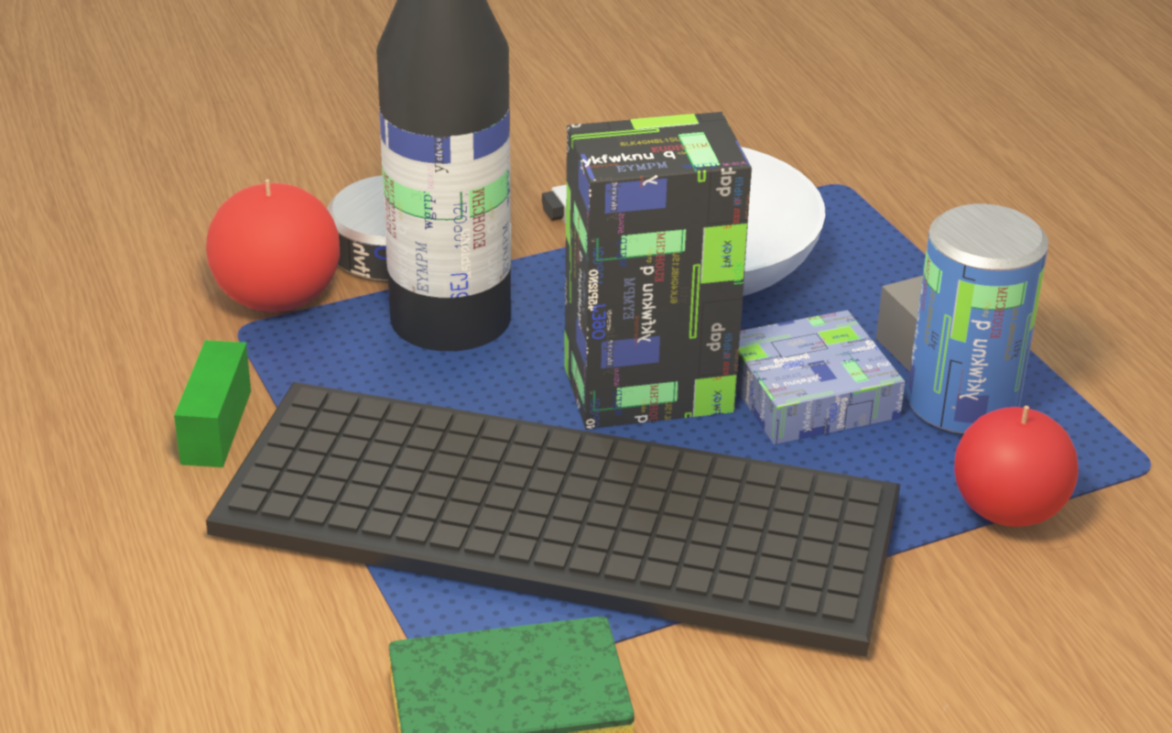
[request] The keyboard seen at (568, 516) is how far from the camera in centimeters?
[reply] 107.9
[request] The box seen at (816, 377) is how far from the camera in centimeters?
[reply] 116.5
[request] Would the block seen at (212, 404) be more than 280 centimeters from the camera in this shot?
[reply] no
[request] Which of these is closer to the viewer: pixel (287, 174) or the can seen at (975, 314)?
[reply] can seen at (975, 314)
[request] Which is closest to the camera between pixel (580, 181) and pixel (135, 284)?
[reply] pixel (580, 181)
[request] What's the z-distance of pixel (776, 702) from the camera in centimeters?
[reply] 99.5
